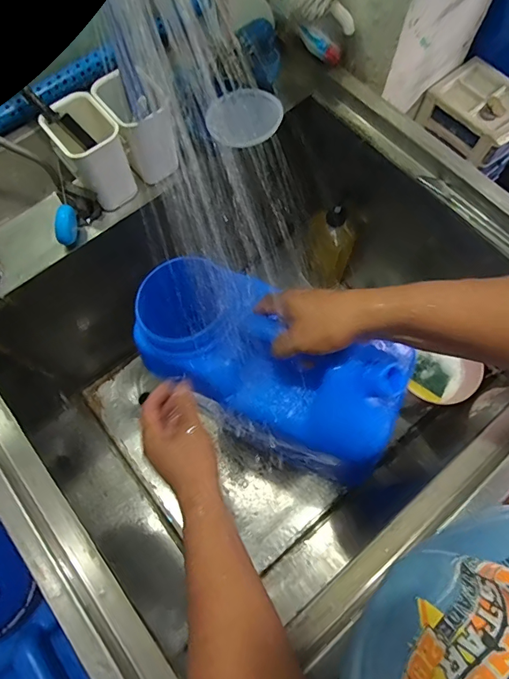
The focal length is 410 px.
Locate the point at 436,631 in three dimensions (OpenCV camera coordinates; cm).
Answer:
(13.1, 21.0, 29.8)

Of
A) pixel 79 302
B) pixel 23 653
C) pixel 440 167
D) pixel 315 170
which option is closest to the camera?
pixel 23 653

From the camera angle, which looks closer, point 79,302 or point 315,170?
point 315,170

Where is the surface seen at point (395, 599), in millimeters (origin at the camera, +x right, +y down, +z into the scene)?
(119, 221, 351)

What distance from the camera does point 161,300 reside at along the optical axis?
46.8 centimetres

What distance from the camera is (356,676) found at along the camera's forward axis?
335 mm

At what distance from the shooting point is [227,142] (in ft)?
1.990

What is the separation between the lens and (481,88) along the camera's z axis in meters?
0.750

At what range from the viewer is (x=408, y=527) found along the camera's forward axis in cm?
43.5

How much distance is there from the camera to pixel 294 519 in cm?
81.1

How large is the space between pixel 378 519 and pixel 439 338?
615 millimetres

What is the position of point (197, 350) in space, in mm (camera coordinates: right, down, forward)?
(-64, 12, 466)

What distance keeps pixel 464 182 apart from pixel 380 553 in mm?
488

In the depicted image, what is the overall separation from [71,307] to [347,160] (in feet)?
1.971

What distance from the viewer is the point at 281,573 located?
77.6 cm

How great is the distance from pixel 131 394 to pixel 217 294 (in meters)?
0.513

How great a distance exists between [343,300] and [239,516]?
0.598m

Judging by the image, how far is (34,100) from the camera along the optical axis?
1.574 feet

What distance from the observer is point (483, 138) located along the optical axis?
0.724 metres

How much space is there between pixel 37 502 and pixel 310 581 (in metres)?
0.542

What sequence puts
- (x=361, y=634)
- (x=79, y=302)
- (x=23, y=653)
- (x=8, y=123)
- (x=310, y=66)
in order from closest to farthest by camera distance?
(x=361, y=634)
(x=23, y=653)
(x=8, y=123)
(x=310, y=66)
(x=79, y=302)

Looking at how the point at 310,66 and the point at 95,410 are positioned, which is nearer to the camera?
the point at 310,66

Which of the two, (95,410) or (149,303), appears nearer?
(149,303)
